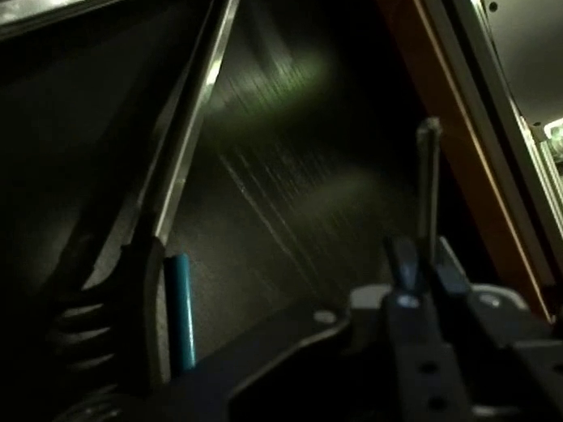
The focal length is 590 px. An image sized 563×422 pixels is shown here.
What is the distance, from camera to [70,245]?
222 millimetres

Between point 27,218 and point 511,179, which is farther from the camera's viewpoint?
point 511,179

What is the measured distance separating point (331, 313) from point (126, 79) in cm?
18.4

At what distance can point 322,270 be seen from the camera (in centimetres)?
36.1

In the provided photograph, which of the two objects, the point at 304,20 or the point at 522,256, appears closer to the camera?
the point at 304,20

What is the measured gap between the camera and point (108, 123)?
0.824 feet

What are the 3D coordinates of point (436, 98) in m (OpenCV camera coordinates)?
(0.137, -0.100, 0.521)

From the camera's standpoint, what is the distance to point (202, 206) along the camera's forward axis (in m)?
0.287

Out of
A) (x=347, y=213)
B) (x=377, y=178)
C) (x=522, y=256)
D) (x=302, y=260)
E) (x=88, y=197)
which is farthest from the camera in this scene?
(x=522, y=256)

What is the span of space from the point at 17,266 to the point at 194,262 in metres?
0.086

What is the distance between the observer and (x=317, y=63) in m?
0.427

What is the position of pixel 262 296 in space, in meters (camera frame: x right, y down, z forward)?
(-0.009, 0.044, 0.307)

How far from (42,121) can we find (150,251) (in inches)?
2.50

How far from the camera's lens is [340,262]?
38.2cm

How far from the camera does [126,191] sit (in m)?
0.250

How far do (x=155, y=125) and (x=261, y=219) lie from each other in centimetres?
8.1

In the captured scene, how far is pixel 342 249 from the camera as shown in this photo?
0.389m

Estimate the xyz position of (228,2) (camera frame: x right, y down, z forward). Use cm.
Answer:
(-2.9, -11.3, 32.3)

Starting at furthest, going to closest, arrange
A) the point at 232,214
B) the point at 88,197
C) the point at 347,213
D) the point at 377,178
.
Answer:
the point at 377,178, the point at 347,213, the point at 232,214, the point at 88,197

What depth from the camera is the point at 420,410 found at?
8.6cm

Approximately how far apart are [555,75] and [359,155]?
0.215 m

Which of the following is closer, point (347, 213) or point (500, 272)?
point (347, 213)

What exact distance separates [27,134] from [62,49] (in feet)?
0.143
